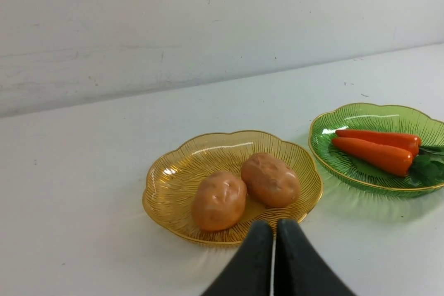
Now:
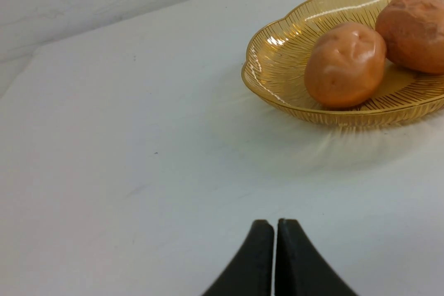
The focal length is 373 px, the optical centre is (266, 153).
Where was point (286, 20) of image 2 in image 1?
[178, 151]
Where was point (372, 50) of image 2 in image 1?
[237, 194]
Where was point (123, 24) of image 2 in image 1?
[20, 119]
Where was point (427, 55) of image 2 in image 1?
[272, 198]
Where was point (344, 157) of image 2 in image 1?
[216, 270]
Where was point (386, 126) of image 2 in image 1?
hidden
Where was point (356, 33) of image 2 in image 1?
[227, 182]
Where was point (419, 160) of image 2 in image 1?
hidden
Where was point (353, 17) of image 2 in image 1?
[229, 153]
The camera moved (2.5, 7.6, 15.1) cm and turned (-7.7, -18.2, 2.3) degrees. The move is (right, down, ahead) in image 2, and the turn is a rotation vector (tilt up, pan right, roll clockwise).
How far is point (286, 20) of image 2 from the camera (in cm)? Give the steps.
Same point in image 1: (178, 151)
Lens distortion: small
With the camera's turn undone = (178, 151) rotated by (7.7, 18.2, -2.3) degrees = (297, 102)
Parallax in y = 102 − 20 = 82 px
Pixels from centre = 102 − 153 = -51 px
Depth = (focal length × move down − pixels from centre × move ahead) / parallax = (373 × 7.6 − (-51) × 15.1) / 82 = (2834.8 − (-770.1)) / 82 = 3604.9 / 82 = 44.0 cm
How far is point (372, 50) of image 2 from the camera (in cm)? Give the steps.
Same point in image 1: (237, 194)
Lens distortion: small
With the camera's turn undone = (237, 194) rotated by (7.7, 18.2, -2.3) degrees = (358, 142)
Parallax in y = 142 − 50 = 92 px
Pixels from centre = 142 − 153 = -11 px
Depth = (focal length × move down − pixels from centre × move ahead) / parallax = (373 × 7.6 − (-11) × 15.1) / 92 = (2834.8 − (-166.1)) / 92 = 3000.9 / 92 = 32.6 cm
